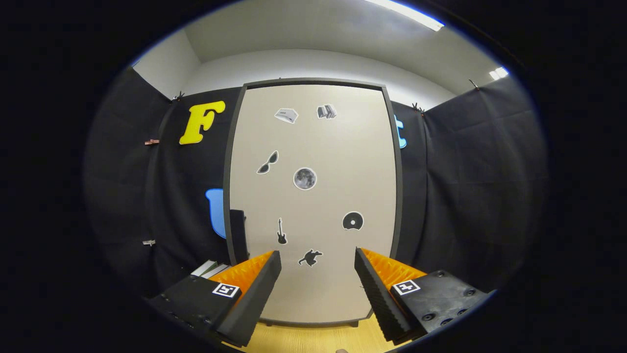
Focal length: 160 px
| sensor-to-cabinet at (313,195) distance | 270 mm |
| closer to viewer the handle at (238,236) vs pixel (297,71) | the handle at (238,236) |
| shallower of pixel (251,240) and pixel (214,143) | pixel (251,240) |
